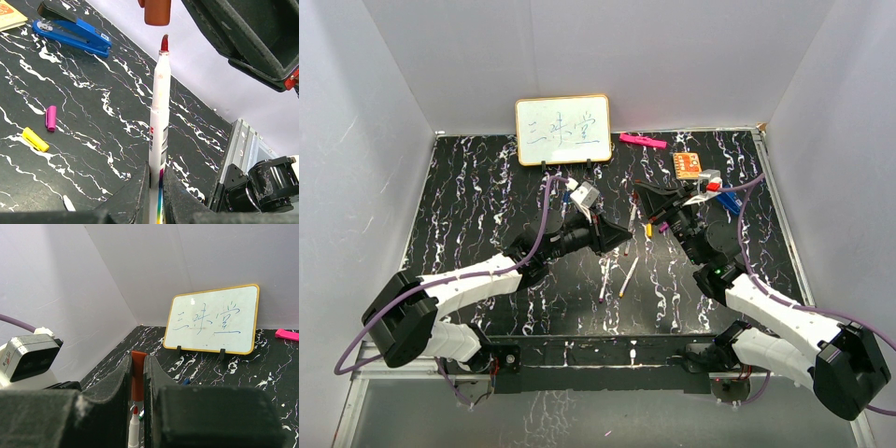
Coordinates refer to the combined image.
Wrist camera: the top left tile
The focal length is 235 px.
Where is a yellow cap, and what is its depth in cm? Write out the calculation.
Position in the image: (35, 139)
Opposite edges: (23, 130), (46, 151)
Size in pixels = √((46 − 23)² + (151 − 130)²) = 31 px
Real size ≈ 4.4 cm
Distance from the camera = focal length × real size / size in pixels = 235 × 4.4 / 31 = 33.4 cm
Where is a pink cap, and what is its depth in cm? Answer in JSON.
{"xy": [50, 117], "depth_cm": 35.9}
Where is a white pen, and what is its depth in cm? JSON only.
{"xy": [159, 134], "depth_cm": 12.7}
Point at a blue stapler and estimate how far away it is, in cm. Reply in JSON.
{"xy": [71, 31], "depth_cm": 45.7}
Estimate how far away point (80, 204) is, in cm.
32.5
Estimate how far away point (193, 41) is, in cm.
60.0
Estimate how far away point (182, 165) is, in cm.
47.0
